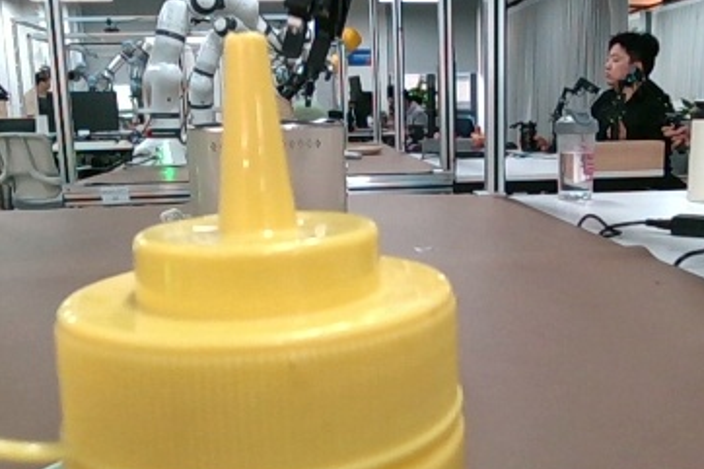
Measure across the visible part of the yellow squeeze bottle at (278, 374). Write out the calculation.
True size ≈ 5.1 cm
Edge pixels: (61, 379), (456, 371)
Size in pixels = √((456 - 61)² + (379 - 371)²) = 395 px
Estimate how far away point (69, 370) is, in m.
0.09
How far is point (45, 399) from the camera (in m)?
0.52
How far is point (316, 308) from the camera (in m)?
0.10
